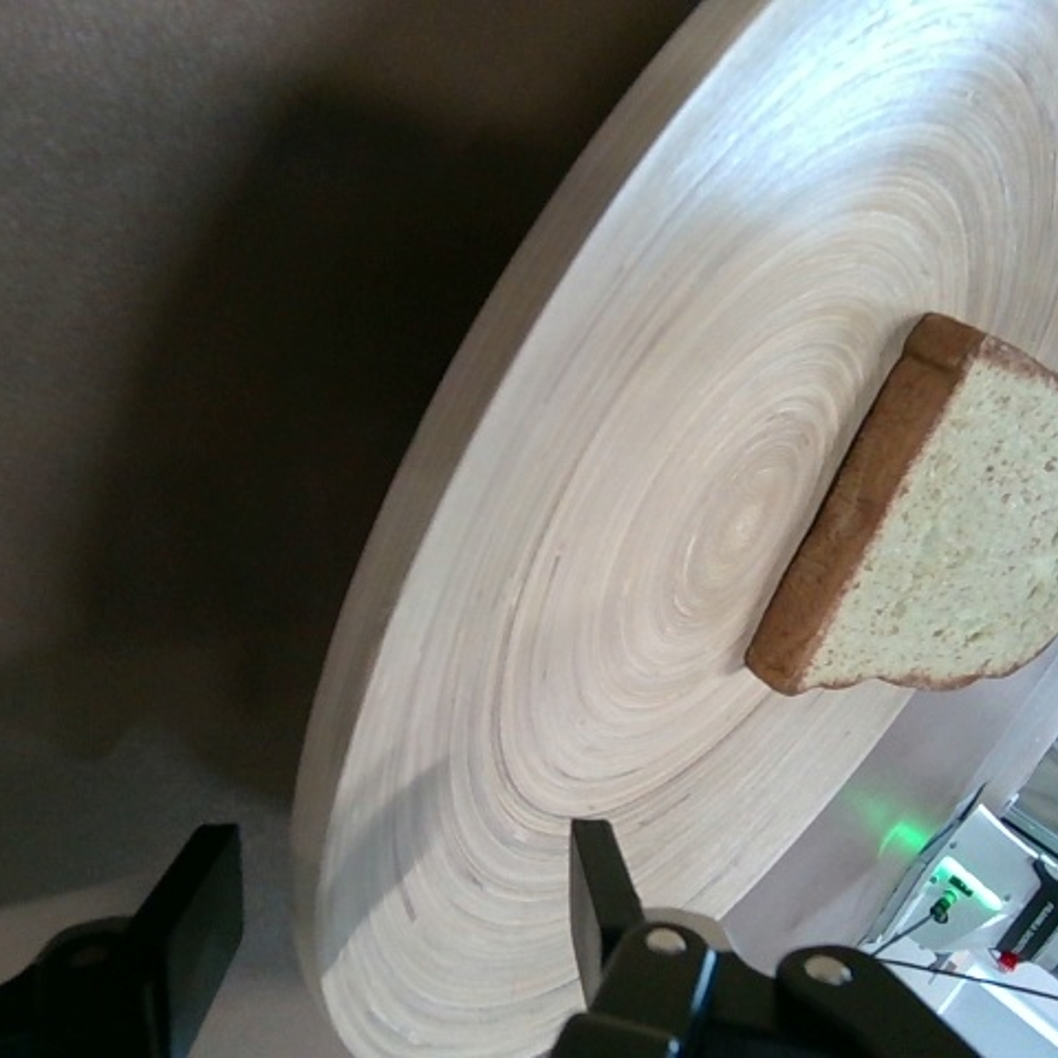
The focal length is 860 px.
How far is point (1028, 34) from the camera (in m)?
0.164
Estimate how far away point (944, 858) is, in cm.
107.0
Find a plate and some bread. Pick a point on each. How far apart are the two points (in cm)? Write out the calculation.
Plate: pixel (631, 552), depth: about 19.4 cm
Bread: pixel (973, 530), depth: about 25.7 cm
Offset in the image plane: about 11.7 cm
Depth offset = 25.7 - 19.4 = 6.3 cm
Distance = sqrt(offset in the image plane^2 + depth offset^2) = sqrt(11.7^2 + 6.3^2) = 13.3 cm
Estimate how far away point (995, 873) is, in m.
1.055
